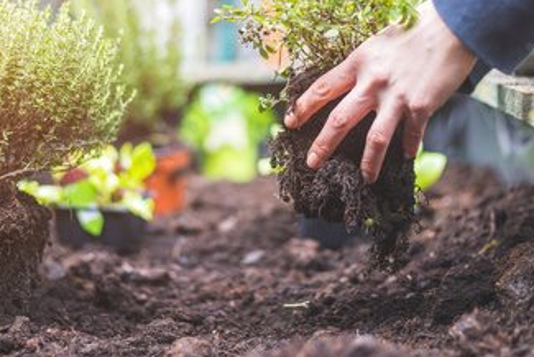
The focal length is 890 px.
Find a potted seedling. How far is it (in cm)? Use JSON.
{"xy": [334, 17], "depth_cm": 73.7}
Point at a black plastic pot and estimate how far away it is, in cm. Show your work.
Location: (112, 229)
Opposite edges: (55, 226), (143, 232)
Size in the image = √((143 - 55)² + (232 - 226)²) = 88 px
Actual size ≈ 10.8 cm
Distance from the camera = focal length · actual size / size in the image = 890 · 10.8 / 88 = 109.2 cm
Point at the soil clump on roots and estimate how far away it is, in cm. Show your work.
Location: (347, 181)
Opposite edges: (286, 89), (406, 249)
Size in the image = √((406 - 286)² + (249 - 89)²) = 200 px
Actual size ≈ 16.7 cm
Distance from the camera = focal length · actual size / size in the image = 890 · 16.7 / 200 = 74.3 cm
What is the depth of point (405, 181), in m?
0.744
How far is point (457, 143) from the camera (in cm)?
160.8
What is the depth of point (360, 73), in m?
0.675
